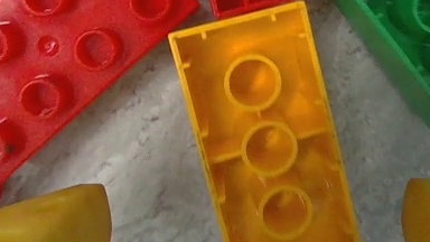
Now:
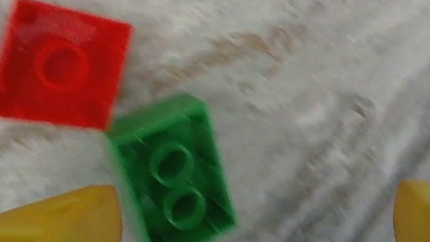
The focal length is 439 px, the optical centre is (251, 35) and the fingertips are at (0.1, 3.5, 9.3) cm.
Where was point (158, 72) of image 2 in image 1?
out of view
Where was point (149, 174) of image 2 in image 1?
[416, 28]
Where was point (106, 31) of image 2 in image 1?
out of view
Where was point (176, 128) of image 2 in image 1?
out of view
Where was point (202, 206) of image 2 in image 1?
out of view
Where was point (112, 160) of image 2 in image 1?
[367, 23]
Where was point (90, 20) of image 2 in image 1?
out of view
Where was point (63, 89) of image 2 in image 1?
out of view
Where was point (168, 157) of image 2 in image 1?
out of view
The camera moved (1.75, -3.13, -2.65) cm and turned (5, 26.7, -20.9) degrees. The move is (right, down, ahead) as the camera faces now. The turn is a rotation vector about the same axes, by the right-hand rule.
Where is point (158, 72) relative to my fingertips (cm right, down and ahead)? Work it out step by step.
In image 1: out of view, so can't triangulate
Depth by eye ≈ 15.7 cm
Right of the camera = (x - centre x) × depth / focal length = (158 - 251) × 15.7 / 439 = -3.3 cm
Down from the camera = (y - centre y) × depth / focal length = (72 - 35) × 15.7 / 439 = 1.3 cm
From the fingertips = (right, down, depth) - fingertips = (-3.3, 1.3, 15.7) - (0.1, 3.5, 9.3) = (-3.4, -2.2, 6.4) cm
Would closing now pinch that exact spot? no
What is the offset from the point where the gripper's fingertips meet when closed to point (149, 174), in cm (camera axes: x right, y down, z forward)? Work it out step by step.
In image 1: (416, 28)
Lens distortion: small
Without the rotation = (416, 28) rotated by (-5, -26.7, 20.9) degrees = (194, 86)
Shift in y = 86 - 174 = -88 px
Pixels from centre = 86 - 35 = 51 px
Depth = (focal length × move down - pixels from centre × move ahead) / shift = (439 × (-3.13) - 51 × (-2.65)) / (-88) = (-1374.07 - (-135.15)) / (-88) = -1238.92 / (-88) = 14.1 cm
Right of the camera = (x - centre x) × depth / focal length = (149 - 251) × 14.1 / 439 = -3.3 cm
Down from the camera = (y - centre y) × depth / focal length = (174 - 35) × 14.1 / 439 = 4.5 cm
From the fingertips = (right, down, depth) - fingertips = (-3.3, 4.5, 14.1) - (0.1, 3.5, 9.3) = (-3.4, 1.0, 4.8) cm
Would closing now pinch that exact spot? no
